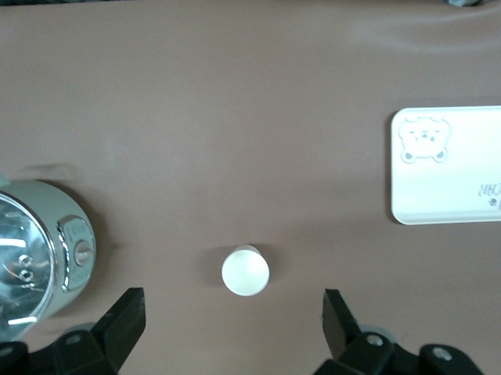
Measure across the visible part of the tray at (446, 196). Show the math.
Physical span ≈ 22.3 cm
Edges: (445, 107), (445, 223)
Span in pixels = 223 − 107 = 116 px
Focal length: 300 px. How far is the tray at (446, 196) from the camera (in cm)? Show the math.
Depth = focal length × physical span ÷ span in pixels = 300 × 22.3 ÷ 116 = 57.7 cm
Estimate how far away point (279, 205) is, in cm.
58.0
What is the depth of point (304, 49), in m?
0.565
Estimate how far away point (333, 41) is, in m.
0.565
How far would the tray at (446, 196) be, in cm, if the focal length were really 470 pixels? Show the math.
Depth = focal length × physical span ÷ span in pixels = 470 × 22.3 ÷ 116 = 90.4 cm
